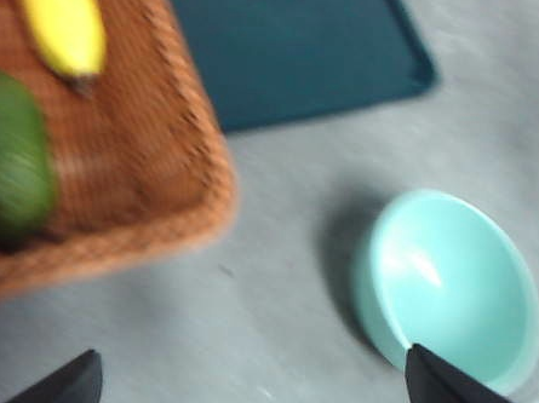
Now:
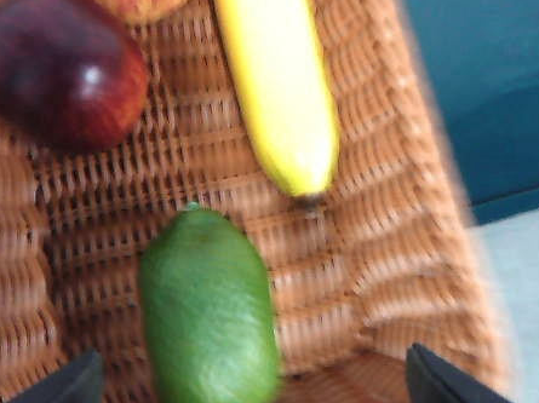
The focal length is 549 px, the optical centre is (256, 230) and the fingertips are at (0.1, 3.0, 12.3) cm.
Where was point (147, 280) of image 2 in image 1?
out of view
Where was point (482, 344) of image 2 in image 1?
[214, 167]
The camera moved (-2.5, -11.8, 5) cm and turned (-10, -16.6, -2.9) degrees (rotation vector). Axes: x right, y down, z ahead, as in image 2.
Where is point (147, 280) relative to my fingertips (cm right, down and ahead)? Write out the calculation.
Match in image 1: out of view, so can't triangulate
Depth ≈ 20.2 cm
Right of the camera = (x - centre x) * depth / focal length = (147 - 256) * 20.2 / 549 = -4.0 cm
Down from the camera = (y - centre y) * depth / focal length = (280 - 230) * 20.2 / 549 = 1.8 cm
From the fingertips = (right, down, depth) - fingertips = (-4.0, 1.8, 20.2) - (0.1, 3.0, 12.3) = (-4.1, -1.2, 7.9) cm
Is that point where the fingertips would close? no
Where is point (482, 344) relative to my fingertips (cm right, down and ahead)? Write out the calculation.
Match in image 1: (214, 167)
Lens distortion: small
Corrected for the turn = (214, 167) rotated by (10, 16.6, 2.9) degrees = (383, 66)
Shift in y = 66 - 344 = -278 px
Pixels from centre = 66 - 230 = -164 px
Depth = (focal length * move down - pixels from centre * move ahead) / shift = (549 * (-11.8) - (-164) * 5) / (-278) = (-6478.2 - (-820)) / (-278) = -5658.2 / (-278) = 20.4 cm
Right of the camera = (x - centre x) * depth / focal length = (482 - 256) * 20.4 / 549 = 8.4 cm
Down from the camera = (y - centre y) * depth / focal length = (344 - 230) * 20.4 / 549 = 4.2 cm
From the fingertips = (right, down, depth) - fingertips = (8.4, 4.2, 20.4) - (0.1, 3.0, 12.3) = (8.3, 1.2, 8.1) cm
Is that point where the fingertips would close? no
